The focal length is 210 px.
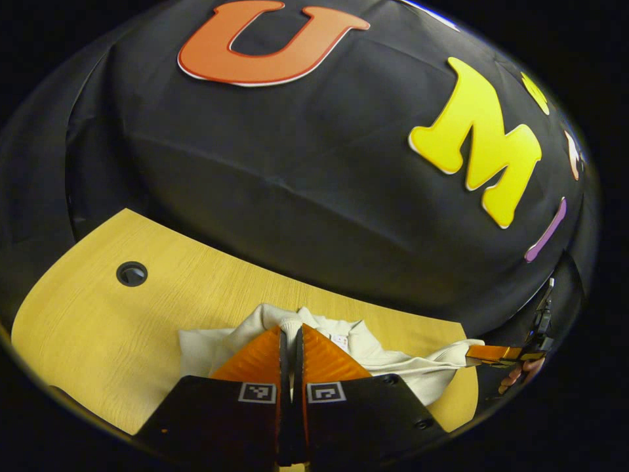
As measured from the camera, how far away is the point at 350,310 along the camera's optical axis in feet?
1.286

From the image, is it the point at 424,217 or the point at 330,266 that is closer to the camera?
the point at 424,217

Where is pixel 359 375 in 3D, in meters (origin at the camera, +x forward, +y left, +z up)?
(0.076, -0.023, -0.073)

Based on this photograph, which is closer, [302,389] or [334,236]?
[302,389]

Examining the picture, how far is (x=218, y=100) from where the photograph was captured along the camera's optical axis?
226 millimetres

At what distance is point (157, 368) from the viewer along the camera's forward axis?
0.138 metres

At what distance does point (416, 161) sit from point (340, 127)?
5.21 inches

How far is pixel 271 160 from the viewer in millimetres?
289

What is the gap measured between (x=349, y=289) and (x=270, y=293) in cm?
18.9

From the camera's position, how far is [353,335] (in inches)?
12.53

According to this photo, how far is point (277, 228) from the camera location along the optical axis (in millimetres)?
355

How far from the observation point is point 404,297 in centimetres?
47.2

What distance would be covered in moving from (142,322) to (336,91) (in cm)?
44.1

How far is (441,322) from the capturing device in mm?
497

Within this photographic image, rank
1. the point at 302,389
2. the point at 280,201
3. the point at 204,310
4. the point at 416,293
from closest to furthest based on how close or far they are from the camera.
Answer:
the point at 302,389
the point at 204,310
the point at 280,201
the point at 416,293

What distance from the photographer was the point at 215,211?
13.07 inches

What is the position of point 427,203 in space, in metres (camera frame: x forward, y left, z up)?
(0.326, -0.198, 0.064)

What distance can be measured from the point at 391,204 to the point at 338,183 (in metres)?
0.097

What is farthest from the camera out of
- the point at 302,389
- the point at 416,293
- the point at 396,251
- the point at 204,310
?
the point at 416,293

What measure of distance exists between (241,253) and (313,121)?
0.963 ft

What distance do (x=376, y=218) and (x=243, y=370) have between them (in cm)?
32.1

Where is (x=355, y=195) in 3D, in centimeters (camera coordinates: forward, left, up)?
(32.4, -6.6, 7.2)

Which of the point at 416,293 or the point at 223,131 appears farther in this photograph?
the point at 416,293
